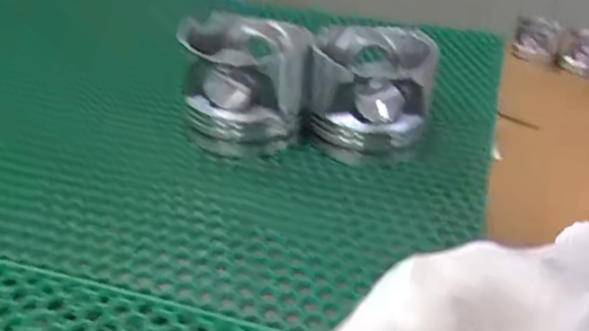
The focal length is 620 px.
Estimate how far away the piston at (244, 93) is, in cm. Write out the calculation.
Edges: (240, 14), (240, 157)
True size ≈ 10.2 cm
Apparent size = 157 − 14 = 143 px
Depth = focal length × true size ÷ apparent size = 620 × 10.2 ÷ 143 = 44.2 cm
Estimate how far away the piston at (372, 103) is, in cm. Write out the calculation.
Edges: (359, 25), (359, 161)
True size ≈ 10.0 cm
Apparent size = 161 − 25 = 136 px
Depth = focal length × true size ÷ apparent size = 620 × 10.0 ÷ 136 = 45.6 cm
